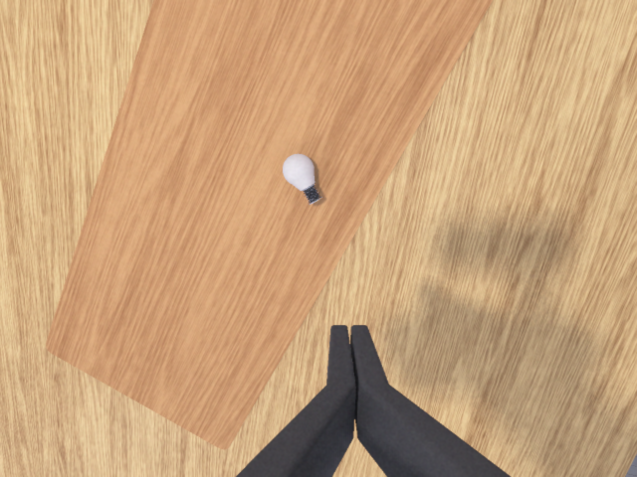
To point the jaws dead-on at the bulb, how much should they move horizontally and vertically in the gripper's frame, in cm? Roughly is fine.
Adjust 2 cm to the left and 2 cm up.
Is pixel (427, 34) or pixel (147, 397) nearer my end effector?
Pixel (427, 34) is closer.
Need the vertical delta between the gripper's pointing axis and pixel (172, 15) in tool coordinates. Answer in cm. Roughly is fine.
Nudge it 15 cm up.
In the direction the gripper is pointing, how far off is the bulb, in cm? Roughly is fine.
Around 20 cm forward.
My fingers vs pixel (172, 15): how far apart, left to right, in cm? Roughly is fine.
13 cm to the left, more or less.
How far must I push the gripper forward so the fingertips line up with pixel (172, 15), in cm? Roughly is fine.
About 25 cm along the axis.
